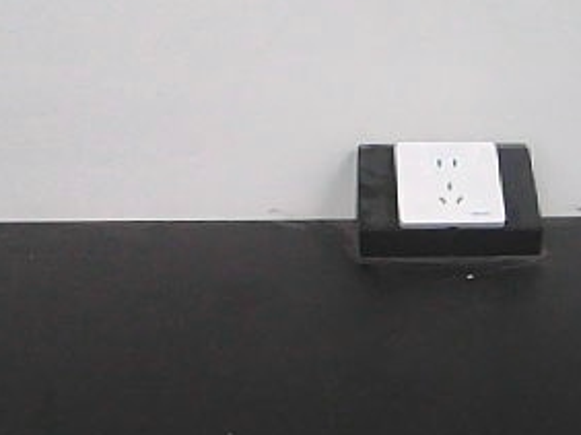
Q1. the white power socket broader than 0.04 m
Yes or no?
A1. yes

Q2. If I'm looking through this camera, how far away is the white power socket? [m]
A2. 0.826 m

